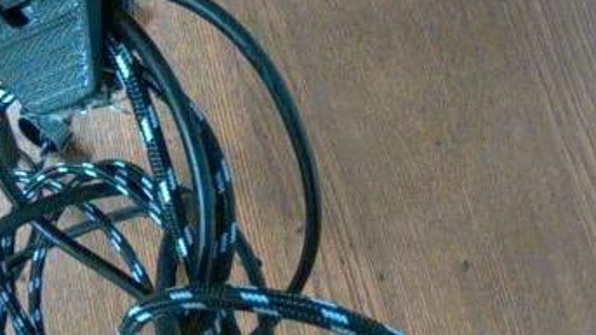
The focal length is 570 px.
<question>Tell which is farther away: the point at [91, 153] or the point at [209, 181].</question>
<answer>The point at [91, 153]</answer>
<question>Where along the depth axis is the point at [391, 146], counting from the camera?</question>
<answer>335 mm</answer>
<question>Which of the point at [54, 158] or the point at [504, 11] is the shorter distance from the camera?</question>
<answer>The point at [54, 158]</answer>
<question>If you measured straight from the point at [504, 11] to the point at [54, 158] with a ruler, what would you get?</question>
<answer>288 mm</answer>
